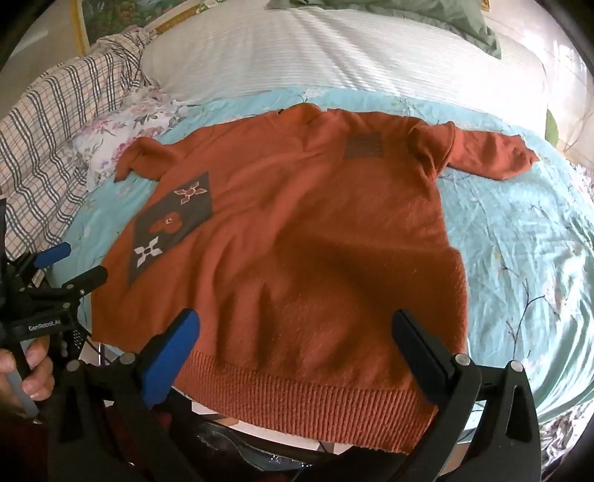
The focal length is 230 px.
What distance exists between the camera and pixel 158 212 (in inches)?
12.72

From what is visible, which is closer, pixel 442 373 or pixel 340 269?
pixel 442 373

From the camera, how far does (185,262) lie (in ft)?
0.786

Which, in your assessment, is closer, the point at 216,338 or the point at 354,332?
the point at 354,332

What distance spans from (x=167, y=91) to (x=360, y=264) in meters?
0.885

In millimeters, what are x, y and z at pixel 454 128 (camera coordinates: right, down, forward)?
(232, -168, 253)

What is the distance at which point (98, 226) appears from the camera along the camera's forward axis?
1.135 ft

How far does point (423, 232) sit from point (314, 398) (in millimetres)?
177

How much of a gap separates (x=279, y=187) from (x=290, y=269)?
140 mm

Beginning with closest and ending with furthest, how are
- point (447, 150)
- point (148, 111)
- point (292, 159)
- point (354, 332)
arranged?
point (354, 332), point (447, 150), point (292, 159), point (148, 111)

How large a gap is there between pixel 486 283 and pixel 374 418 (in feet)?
0.502

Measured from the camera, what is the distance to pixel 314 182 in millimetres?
312

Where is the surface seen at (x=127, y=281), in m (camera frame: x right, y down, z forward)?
(-0.219, 0.051, 0.236)

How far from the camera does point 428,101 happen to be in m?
0.453

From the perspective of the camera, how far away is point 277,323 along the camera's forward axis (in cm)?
17.6

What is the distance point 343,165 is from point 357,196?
7.9cm

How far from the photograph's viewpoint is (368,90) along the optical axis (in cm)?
50.2

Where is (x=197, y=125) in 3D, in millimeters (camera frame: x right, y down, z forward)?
(-275, -323, 544)

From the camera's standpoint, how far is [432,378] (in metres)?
0.062

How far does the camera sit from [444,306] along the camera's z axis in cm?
12.7

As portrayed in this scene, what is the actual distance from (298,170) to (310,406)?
0.298 meters

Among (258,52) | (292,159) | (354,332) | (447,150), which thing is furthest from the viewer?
(258,52)

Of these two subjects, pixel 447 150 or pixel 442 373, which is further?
pixel 447 150
